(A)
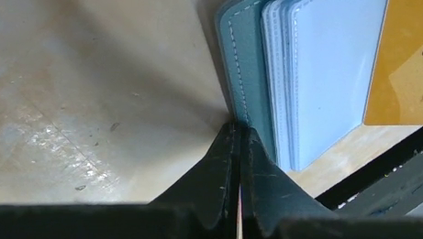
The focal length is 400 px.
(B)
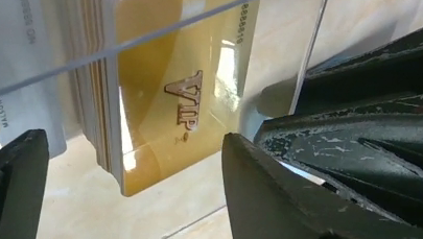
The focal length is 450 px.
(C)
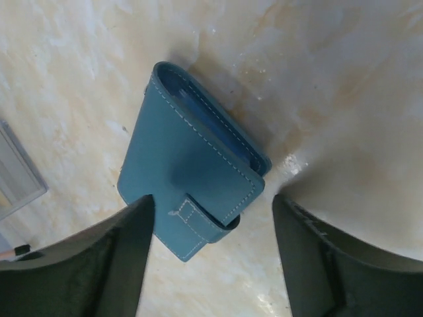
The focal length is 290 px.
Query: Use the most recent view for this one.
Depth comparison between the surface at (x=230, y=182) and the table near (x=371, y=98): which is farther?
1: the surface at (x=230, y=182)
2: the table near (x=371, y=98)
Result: 1: the surface at (x=230, y=182)
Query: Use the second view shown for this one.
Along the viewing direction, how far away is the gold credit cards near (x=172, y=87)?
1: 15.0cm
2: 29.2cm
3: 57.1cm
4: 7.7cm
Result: 1: 15.0cm
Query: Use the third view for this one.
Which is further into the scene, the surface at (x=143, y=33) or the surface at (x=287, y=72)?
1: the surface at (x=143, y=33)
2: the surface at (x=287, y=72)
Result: 1: the surface at (x=143, y=33)
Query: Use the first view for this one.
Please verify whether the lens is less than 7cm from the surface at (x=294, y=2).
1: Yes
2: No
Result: 2: No
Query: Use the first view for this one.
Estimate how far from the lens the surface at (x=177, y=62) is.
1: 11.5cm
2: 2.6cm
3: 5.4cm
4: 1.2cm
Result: 1: 11.5cm
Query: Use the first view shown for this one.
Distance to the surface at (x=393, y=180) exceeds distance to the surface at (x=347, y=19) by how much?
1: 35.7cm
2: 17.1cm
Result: 2: 17.1cm
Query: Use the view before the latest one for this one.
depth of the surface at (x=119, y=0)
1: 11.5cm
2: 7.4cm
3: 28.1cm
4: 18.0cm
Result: 1: 11.5cm
